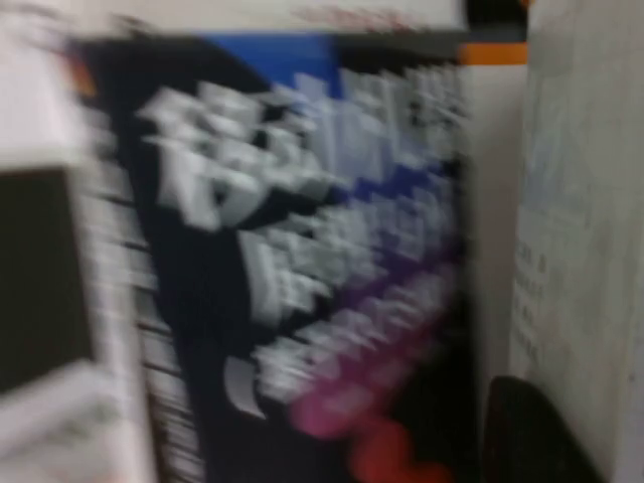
### Find the depth of the surface at x=510, y=71. In centimetres, please.
22.3 cm.

### What distance is the surface at x=510, y=76 from the camera at, in centimetres?
22.3 cm.

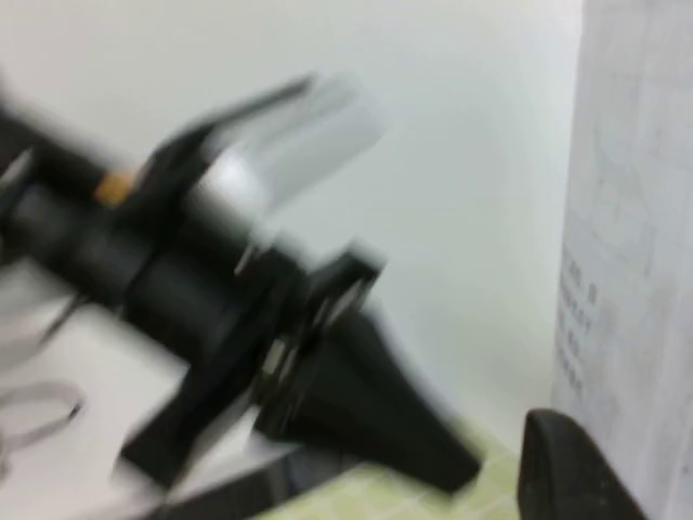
### Find the depth of the surface at x=79, y=368. In centimetres, please.
67.1 cm.

### What distance is the surface at x=460, y=336 from the camera at, in centimetres?
77.9 cm.

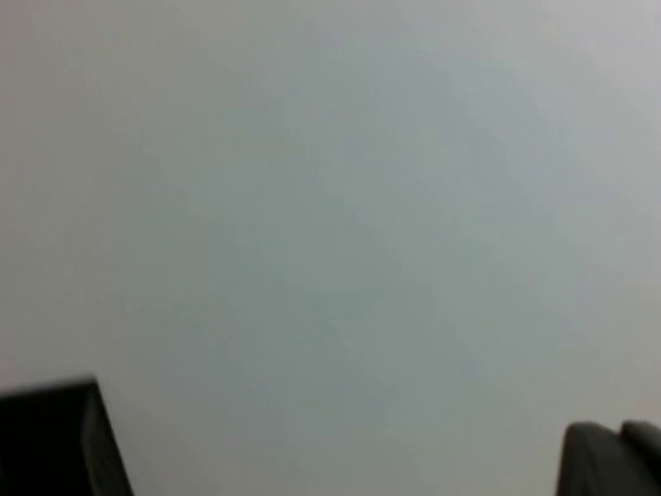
### Find the depth of the surface at x=195, y=64. In centimetres, please.
54.2 cm.

### What distance is the surface at x=400, y=309 from the camera at, in centimetres?
61.0 cm.

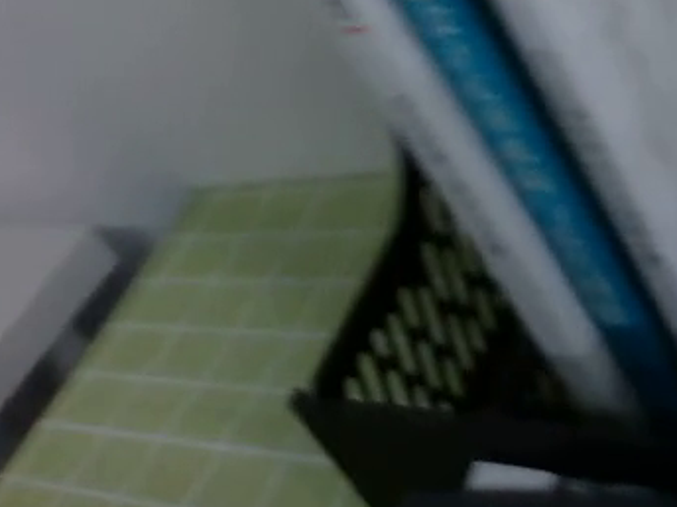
### Find the depth of the surface at x=91, y=258. In centimetres, please.
94.0 cm.

### What distance is the surface at x=189, y=228 from the camera at, in centimetres?
85.0 cm.

